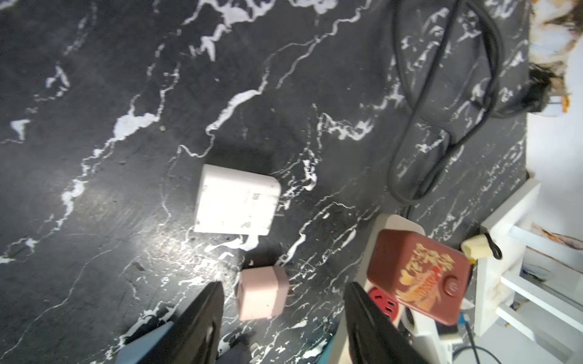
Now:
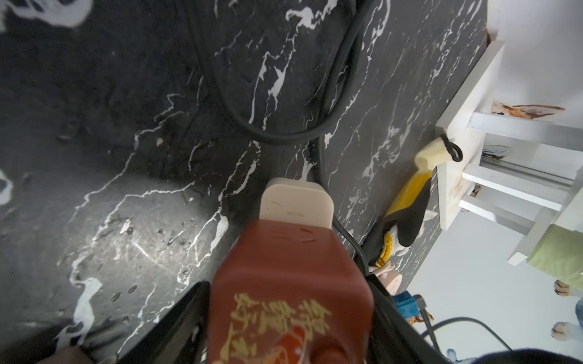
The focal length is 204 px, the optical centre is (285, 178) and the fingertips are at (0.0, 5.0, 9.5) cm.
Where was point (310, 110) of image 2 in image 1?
[411, 189]
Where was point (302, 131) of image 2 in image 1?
[409, 199]
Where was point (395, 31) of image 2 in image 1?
[463, 160]
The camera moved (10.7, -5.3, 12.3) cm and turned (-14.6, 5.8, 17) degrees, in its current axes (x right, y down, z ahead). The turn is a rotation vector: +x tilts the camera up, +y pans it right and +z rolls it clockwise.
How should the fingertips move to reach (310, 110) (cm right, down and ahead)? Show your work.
Same point in image 1: (411, 189)
Lens distortion: small
Without the rotation = (411, 189) rotated by (14.6, -5.8, -17) degrees = (379, 104)
Disparity in x = 379 − 310 = 69 px
Pixels from centre = 379 − 285 = 94 px
Depth = (focal length × move right − pixels from centre × move ahead) / disparity = (204 × 10.7 − 94 × 12.3) / 69 = (2182.8 − 1156.2) / 69 = 1026.6 / 69 = 14.9 cm
Right of the camera ≈ 1.8 cm
Down from the camera ≈ -4.6 cm
From the fingertips = (right, down, depth) − fingertips = (1.8, -4.6, 14.9) − (0.0, 5.0, 9.5) = (1.8, -9.6, 5.4) cm
Between the fingers? no
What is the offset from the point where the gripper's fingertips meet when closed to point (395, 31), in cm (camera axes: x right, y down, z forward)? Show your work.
Same point in image 1: (463, 160)
Lens distortion: small
Without the rotation = (463, 160) rotated by (14.6, -5.8, -17) degrees = (423, 59)
Disparity in x = 423 − 395 = 28 px
Pixels from centre = 423 − 285 = 138 px
Depth = (focal length × move right − pixels from centre × move ahead) / disparity = (204 × 10.7 − 138 × 12.3) / 28 = (2182.8 − 1697.4) / 28 = 485.4 / 28 = 17.3 cm
Right of the camera ≈ 9.4 cm
Down from the camera ≈ -11.7 cm
From the fingertips = (right, down, depth) − fingertips = (9.4, -11.7, 17.3) − (0.0, 5.0, 9.5) = (9.4, -16.7, 7.8) cm
Between the fingers? no
